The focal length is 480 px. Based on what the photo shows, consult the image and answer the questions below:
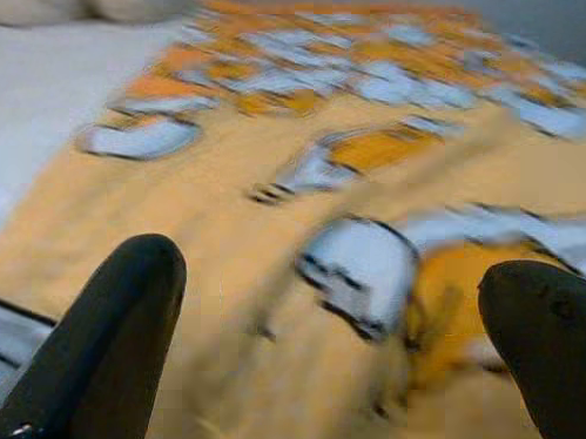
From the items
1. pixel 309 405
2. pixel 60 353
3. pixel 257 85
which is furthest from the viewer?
pixel 257 85

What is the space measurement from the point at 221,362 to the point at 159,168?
233 mm

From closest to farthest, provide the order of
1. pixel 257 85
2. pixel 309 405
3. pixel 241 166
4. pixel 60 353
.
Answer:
pixel 60 353 < pixel 309 405 < pixel 241 166 < pixel 257 85

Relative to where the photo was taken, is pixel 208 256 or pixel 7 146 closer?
pixel 208 256

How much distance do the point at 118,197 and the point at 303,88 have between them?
1.234ft

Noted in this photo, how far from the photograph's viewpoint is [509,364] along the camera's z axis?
0.312ft

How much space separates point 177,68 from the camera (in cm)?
82.1

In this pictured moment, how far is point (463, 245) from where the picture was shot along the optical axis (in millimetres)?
393

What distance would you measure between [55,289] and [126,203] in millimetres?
104

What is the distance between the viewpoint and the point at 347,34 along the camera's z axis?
1.078m

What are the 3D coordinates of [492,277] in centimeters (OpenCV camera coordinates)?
(4.2, 1.2, 10.0)

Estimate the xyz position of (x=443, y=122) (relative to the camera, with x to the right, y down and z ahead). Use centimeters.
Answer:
(18.6, -11.9, 59.5)

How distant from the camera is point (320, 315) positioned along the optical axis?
357 mm

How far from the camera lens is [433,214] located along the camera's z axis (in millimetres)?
425

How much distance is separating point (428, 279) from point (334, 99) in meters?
0.391

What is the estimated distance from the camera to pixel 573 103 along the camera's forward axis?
66.4 cm

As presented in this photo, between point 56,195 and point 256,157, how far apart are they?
0.652ft

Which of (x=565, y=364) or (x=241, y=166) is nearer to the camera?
(x=565, y=364)

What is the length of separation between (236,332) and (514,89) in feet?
1.935

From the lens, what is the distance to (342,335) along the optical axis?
0.349m

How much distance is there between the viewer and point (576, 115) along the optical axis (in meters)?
0.622

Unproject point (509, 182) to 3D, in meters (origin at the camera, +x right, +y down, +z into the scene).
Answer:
(0.211, -0.036, 0.468)

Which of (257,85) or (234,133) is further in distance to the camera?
(257,85)
